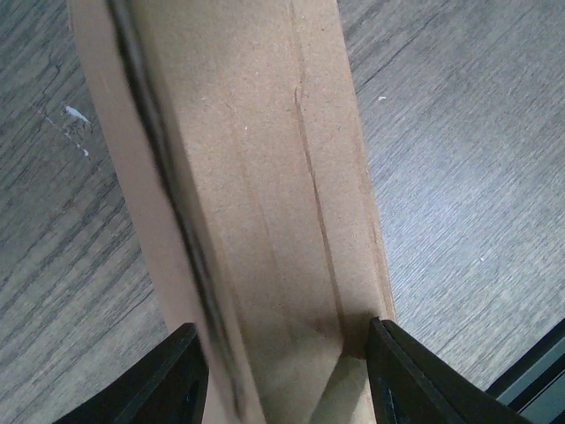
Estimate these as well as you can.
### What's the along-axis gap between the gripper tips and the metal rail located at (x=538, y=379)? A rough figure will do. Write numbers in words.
Seven centimetres

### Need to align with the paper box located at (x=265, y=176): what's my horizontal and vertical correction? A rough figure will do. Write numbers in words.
One centimetre left and four centimetres up

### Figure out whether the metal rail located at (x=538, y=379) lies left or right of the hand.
Right

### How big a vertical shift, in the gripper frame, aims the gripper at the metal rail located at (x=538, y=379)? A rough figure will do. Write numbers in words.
Ten centimetres down

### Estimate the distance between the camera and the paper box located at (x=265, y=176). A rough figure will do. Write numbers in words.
Eight centimetres

